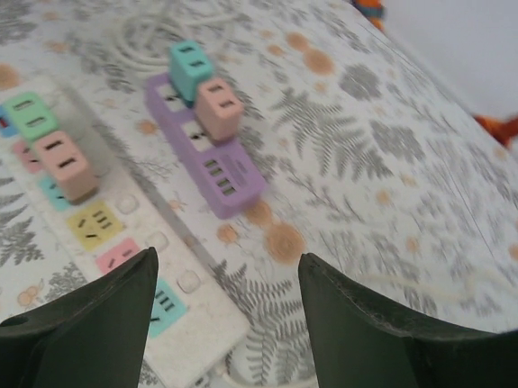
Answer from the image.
Suppose something hits the white power strip on the side next to the teal block-shaped plastic plug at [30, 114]. Does the white power strip move right or left in the image? Answer: Right.
If this image were shown on a transparent display and viewed from its back, is the white power strip to the left or right of the teal block-shaped plastic plug? Answer: Left.
